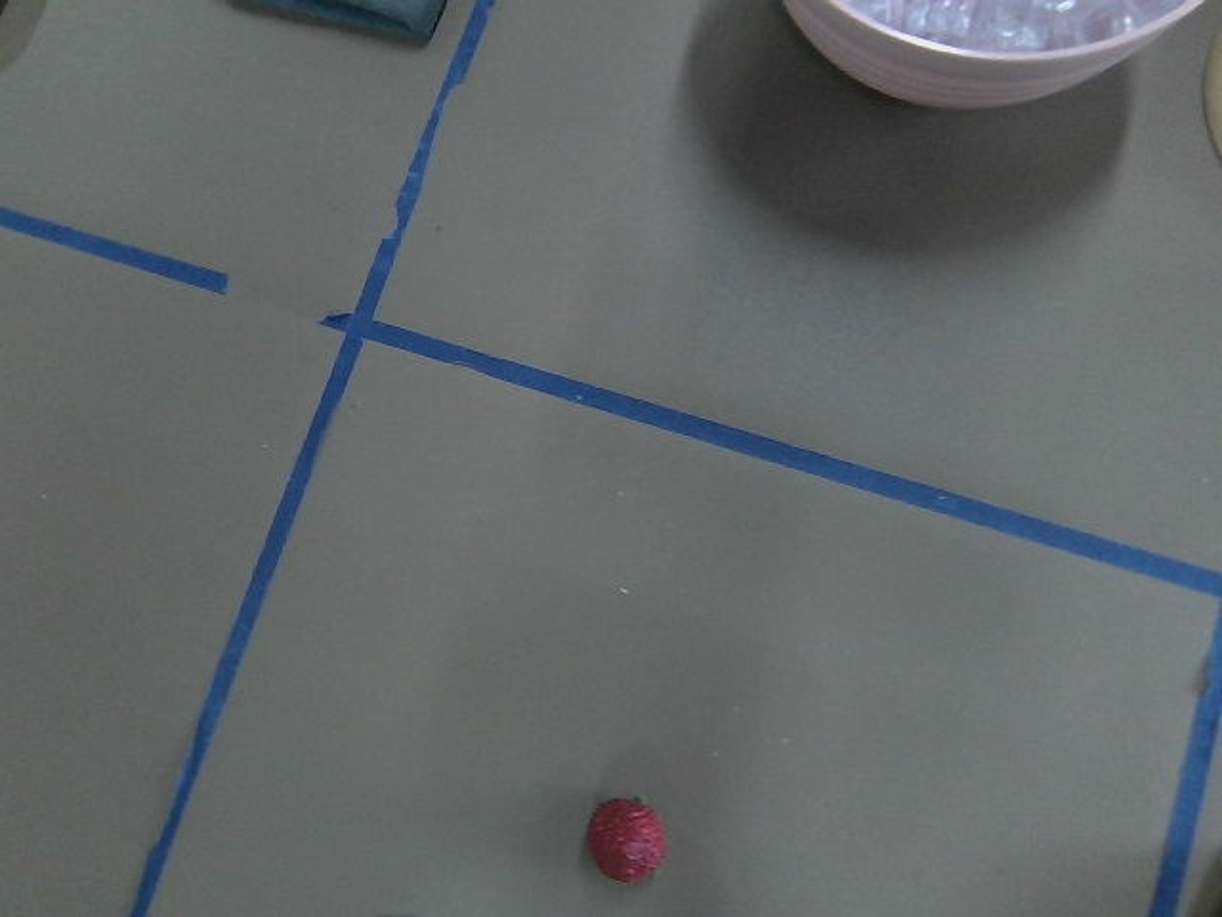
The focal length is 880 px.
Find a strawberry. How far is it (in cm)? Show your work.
Pixel: (629, 837)
Edge pixels: (585, 841), (665, 841)
Size in the image = 665 - 585 = 80 px
Physical size ≈ 3.2 cm
Distance = focal length · physical size / size in the image = 880 · 3.2 / 80 = 35.2 cm
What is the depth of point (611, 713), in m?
0.38
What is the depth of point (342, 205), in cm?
43.3
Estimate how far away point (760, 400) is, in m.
0.40
